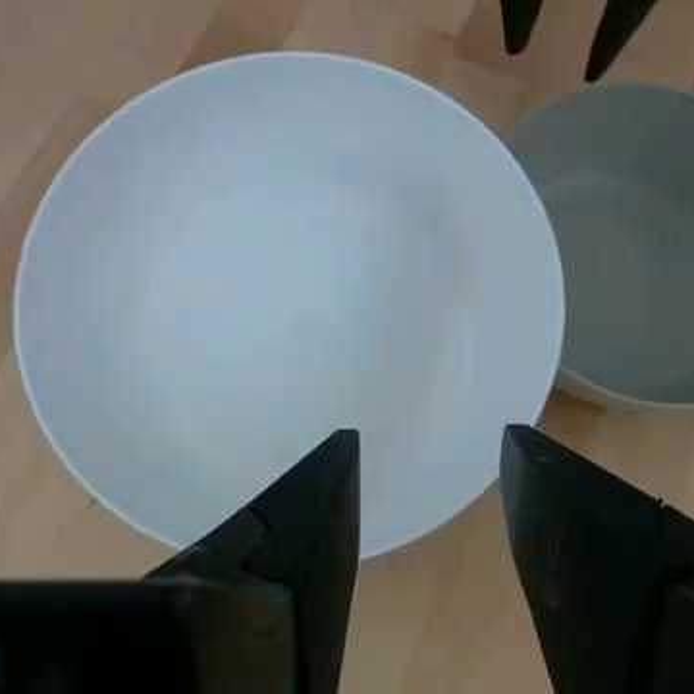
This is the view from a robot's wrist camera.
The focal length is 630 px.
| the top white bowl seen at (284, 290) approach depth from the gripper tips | 15 centimetres |
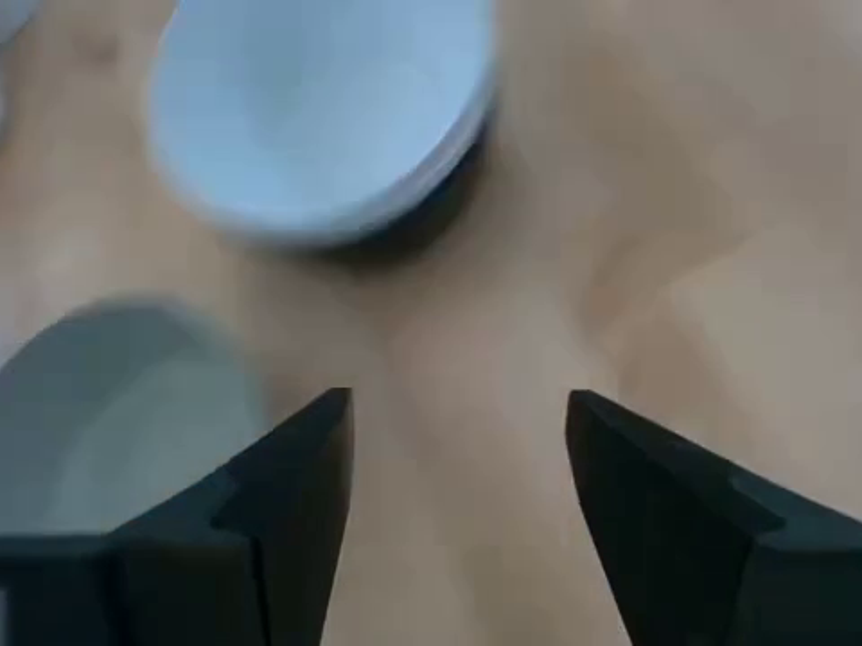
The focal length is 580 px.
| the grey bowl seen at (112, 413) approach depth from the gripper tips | 17 centimetres |
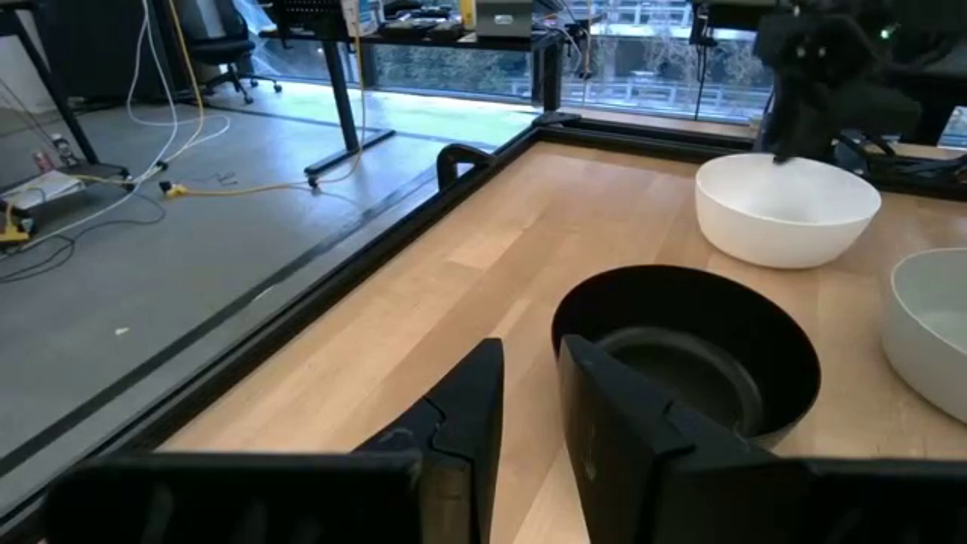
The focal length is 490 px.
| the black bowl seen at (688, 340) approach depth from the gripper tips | 24 centimetres |
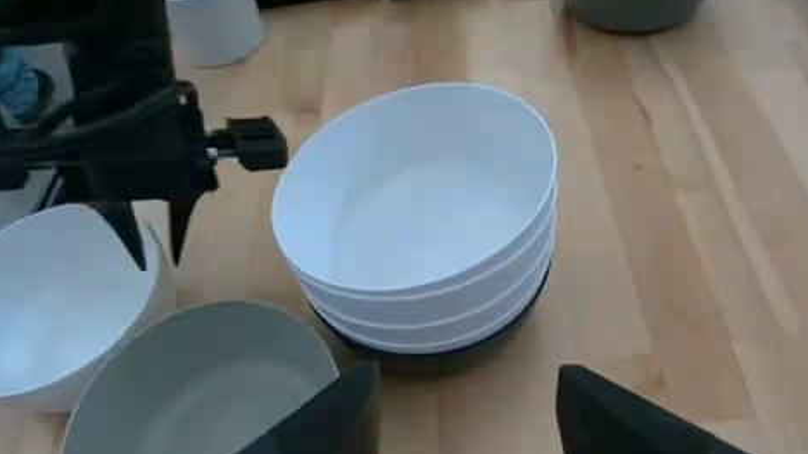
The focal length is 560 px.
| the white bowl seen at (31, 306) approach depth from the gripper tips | 30 centimetres |
